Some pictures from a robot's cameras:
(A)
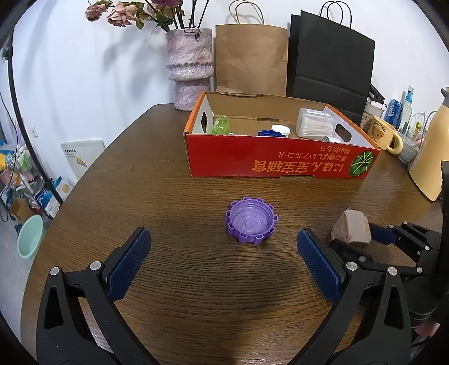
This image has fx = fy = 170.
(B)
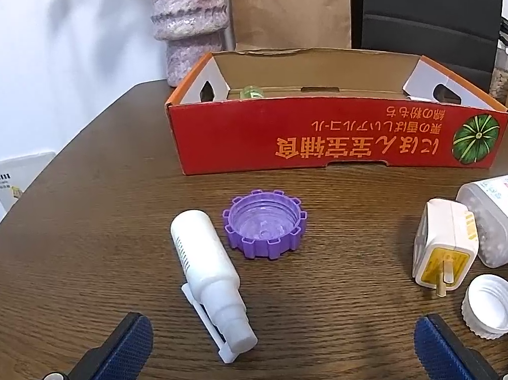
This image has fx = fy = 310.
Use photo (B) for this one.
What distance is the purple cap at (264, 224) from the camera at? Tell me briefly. 20.0 cm from the camera.
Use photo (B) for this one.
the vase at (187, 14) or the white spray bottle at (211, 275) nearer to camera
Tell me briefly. The white spray bottle, by the look of it.
